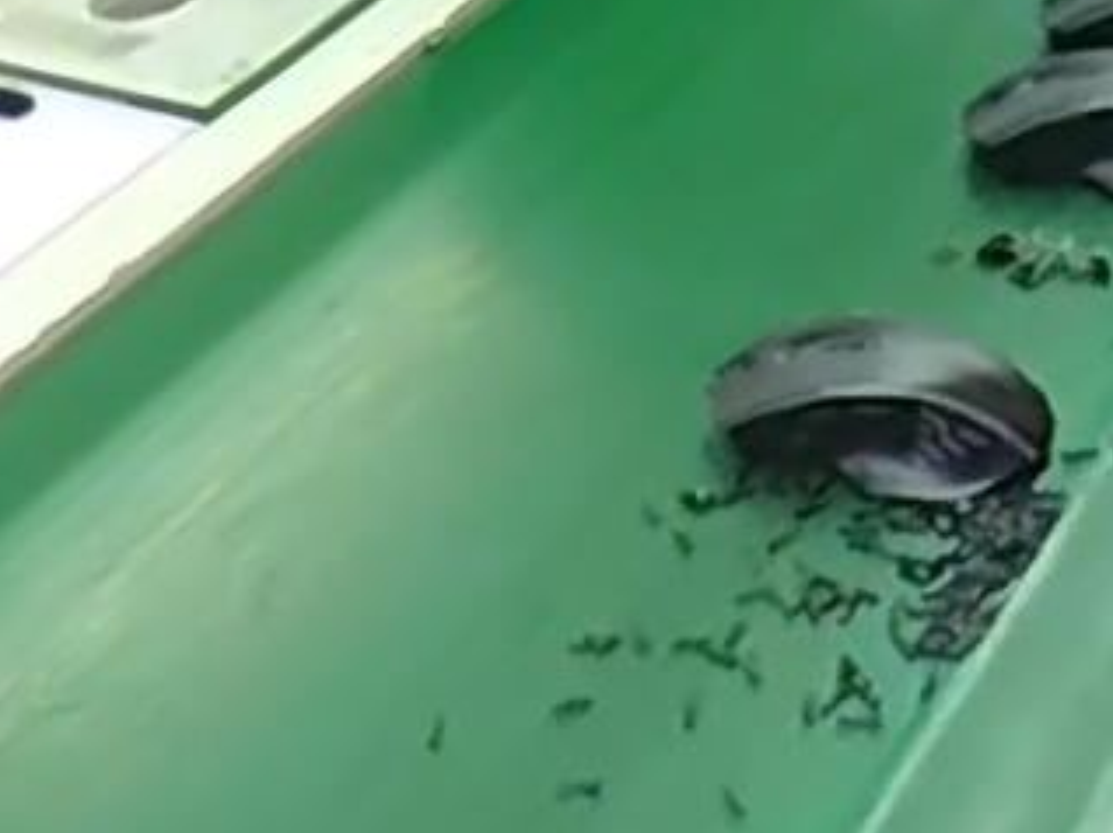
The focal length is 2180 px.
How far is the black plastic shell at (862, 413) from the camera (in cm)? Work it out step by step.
Opposite edges: (711, 381), (1055, 439)
True size ≈ 12.2 cm
Apparent size = √((1055 − 711)² + (439 − 381)²) = 349 px
Distance from the camera = focal length × true size ÷ apparent size = 2180 × 12.2 ÷ 349 = 76.2 cm
